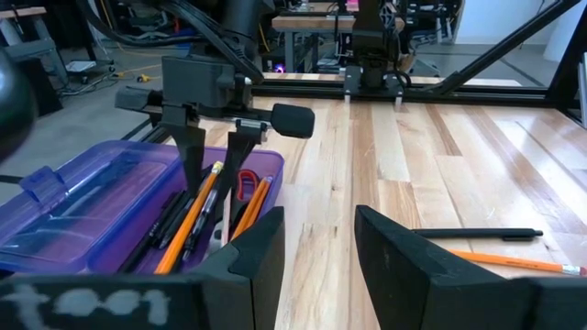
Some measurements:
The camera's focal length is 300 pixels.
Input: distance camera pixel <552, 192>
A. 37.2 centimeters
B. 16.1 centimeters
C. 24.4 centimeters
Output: A.
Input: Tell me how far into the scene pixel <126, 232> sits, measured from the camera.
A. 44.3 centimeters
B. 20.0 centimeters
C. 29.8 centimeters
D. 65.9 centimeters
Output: C.
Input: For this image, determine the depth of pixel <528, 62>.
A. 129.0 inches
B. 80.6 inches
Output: A.
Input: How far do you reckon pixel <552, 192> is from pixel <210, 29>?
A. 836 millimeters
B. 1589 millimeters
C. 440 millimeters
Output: C.
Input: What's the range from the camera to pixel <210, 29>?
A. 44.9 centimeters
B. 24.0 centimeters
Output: B.
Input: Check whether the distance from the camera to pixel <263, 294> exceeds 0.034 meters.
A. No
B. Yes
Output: B.
